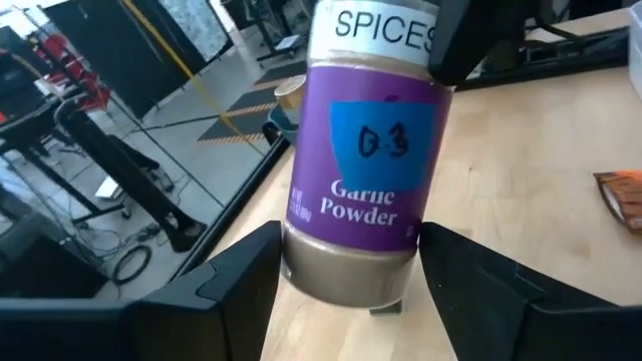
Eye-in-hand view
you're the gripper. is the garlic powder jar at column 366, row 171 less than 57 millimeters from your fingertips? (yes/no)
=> Yes.
